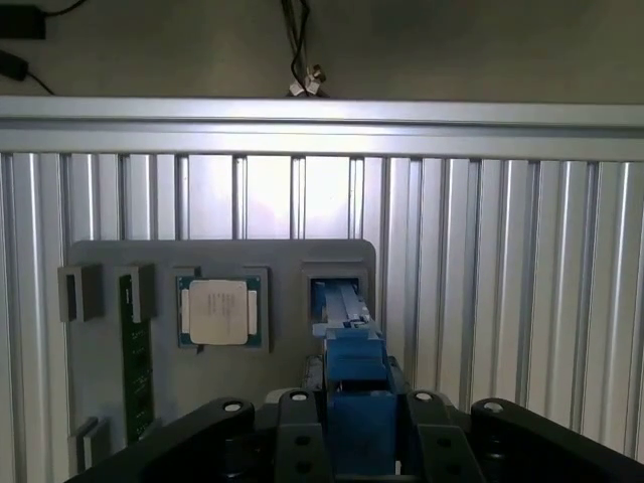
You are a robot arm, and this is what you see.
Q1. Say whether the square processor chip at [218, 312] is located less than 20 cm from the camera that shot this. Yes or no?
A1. no

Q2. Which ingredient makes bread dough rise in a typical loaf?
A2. Yeast

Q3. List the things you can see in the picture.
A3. Gripper, grey holder plate, processor chip, green memory stick, ribbed metal surface, cables

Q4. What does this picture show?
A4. It shows a gripper with blue fingers reaching to a slot in a grey plate that holds computer parts on a ribbed metal surface.

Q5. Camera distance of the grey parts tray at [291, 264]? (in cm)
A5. 26.4 cm

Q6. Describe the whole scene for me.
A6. A gripper with black arms and blue fingers reaches over a ribbed metal surface towards a grey holder plate. The plate holds a green memory stick on the left and a square processor chip in the middle, and the blue fingertips are at a slot on its right side. Beyond the metal edge there is a plain, dull floor or wall with some dark cables.

